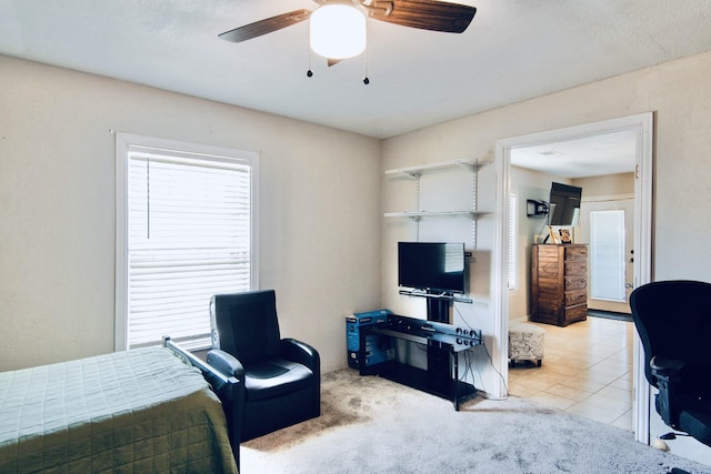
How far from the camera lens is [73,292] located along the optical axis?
2.74m

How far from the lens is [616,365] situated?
14.7ft

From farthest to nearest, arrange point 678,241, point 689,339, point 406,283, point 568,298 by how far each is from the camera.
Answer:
point 568,298
point 406,283
point 678,241
point 689,339

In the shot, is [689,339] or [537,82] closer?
[689,339]

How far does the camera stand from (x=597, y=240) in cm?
746

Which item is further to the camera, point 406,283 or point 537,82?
point 406,283

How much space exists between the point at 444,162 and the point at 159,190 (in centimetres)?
250

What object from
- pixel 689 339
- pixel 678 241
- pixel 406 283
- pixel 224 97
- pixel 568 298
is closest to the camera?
pixel 689 339

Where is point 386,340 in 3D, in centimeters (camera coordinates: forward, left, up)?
(439, -34, -114)

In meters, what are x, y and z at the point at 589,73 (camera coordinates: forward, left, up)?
(2.80, -1.66, 1.16)

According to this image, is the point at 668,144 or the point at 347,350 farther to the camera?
the point at 347,350

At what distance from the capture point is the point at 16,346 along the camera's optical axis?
2541 mm

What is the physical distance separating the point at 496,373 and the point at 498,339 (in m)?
0.31

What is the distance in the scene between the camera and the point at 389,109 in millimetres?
3609

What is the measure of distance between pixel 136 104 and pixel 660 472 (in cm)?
427

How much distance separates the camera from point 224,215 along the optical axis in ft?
11.5

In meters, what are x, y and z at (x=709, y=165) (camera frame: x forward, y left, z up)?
(2.49, -2.22, 0.45)

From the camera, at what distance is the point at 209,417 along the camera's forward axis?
1.91 meters

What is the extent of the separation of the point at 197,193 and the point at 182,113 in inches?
25.6

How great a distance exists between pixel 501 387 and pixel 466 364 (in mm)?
399

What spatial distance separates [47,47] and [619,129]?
12.5 feet

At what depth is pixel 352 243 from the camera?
4.43m

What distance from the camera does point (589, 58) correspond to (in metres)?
2.55
